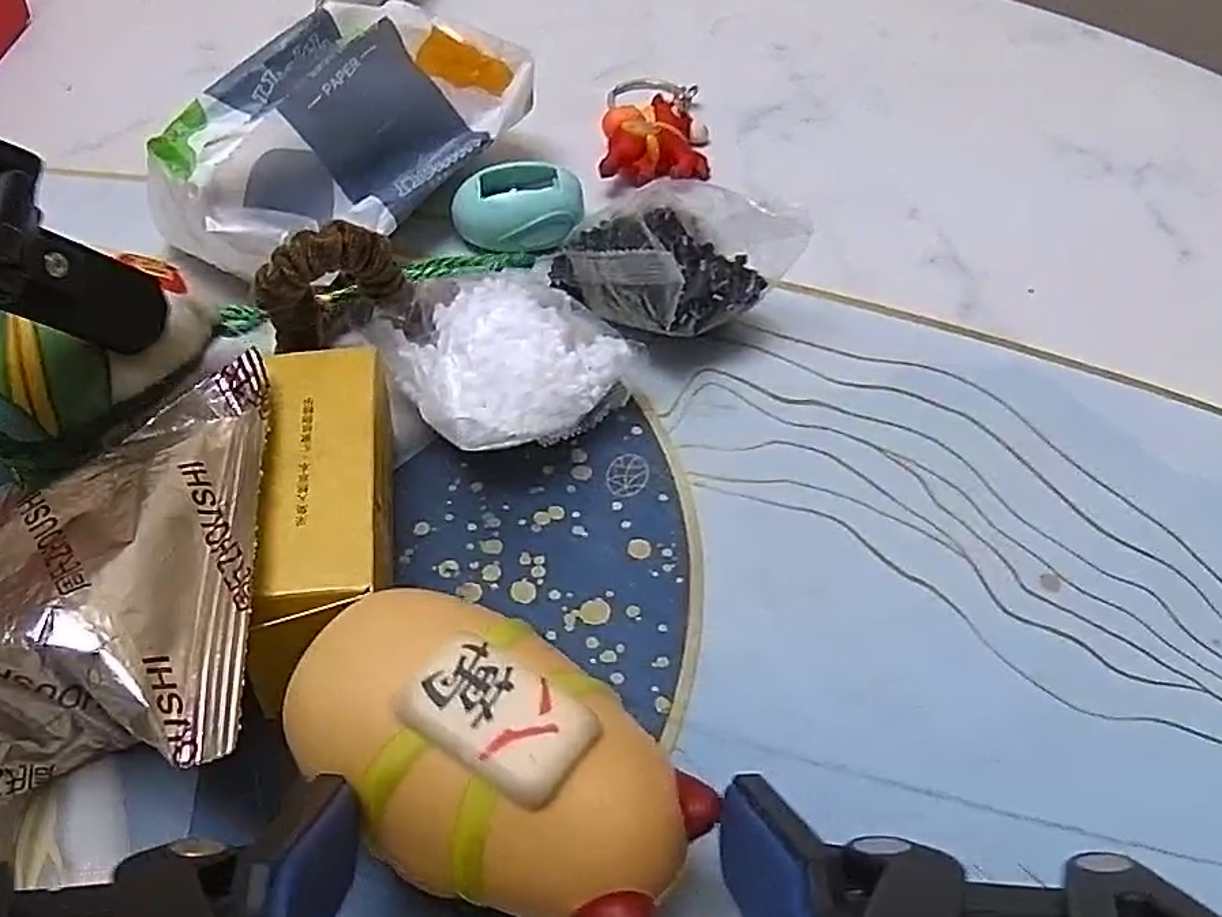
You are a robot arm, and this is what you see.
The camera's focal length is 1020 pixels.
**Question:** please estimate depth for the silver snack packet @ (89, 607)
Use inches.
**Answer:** About 7.1 in from the camera.

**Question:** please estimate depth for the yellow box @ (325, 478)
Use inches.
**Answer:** About 8.4 in from the camera.

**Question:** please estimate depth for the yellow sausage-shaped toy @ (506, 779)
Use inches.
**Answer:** About 5.4 in from the camera.

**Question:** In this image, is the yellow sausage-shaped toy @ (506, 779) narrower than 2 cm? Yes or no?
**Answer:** No.

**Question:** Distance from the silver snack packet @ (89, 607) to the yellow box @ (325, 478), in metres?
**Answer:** It's about 0.057 m.

